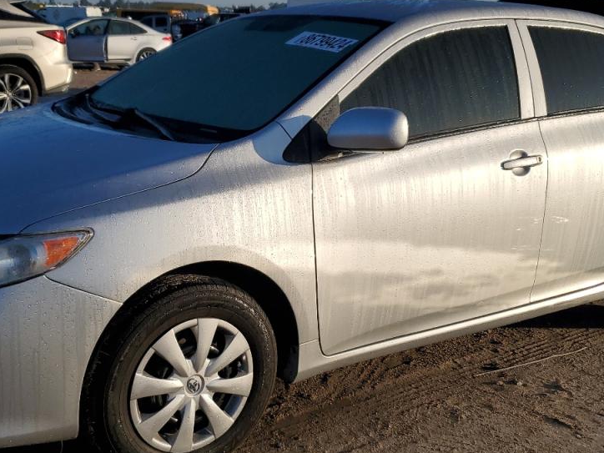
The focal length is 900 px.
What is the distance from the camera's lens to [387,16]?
3.86 meters

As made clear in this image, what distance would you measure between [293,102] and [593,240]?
1707mm

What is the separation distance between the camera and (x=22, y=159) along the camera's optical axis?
10.6ft

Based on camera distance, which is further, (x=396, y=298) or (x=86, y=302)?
(x=396, y=298)

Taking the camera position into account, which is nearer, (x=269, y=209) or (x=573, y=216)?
(x=269, y=209)

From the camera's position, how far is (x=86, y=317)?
9.21ft

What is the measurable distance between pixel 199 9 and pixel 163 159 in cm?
7022

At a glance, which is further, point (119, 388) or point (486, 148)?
point (486, 148)

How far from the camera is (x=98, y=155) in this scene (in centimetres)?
322

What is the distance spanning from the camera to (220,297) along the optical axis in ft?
10.0

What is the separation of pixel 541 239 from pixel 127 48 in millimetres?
22000

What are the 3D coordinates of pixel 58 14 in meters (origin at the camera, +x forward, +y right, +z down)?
(51.25, -13.95, -12.15)

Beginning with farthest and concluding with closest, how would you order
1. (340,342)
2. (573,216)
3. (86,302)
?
(573,216) → (340,342) → (86,302)

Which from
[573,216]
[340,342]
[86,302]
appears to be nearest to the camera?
[86,302]

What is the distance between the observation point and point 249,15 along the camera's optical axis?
453cm

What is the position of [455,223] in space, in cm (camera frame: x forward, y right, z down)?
(367, 62, -1)

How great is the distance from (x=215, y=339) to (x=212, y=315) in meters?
0.12

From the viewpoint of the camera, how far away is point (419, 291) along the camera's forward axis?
3.62 m

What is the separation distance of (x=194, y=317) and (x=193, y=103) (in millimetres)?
1109

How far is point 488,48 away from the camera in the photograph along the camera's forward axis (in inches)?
157

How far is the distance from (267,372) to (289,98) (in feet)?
3.45

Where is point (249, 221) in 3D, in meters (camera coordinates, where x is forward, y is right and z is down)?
(3.11, -0.18, -0.02)

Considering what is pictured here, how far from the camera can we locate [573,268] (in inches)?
167
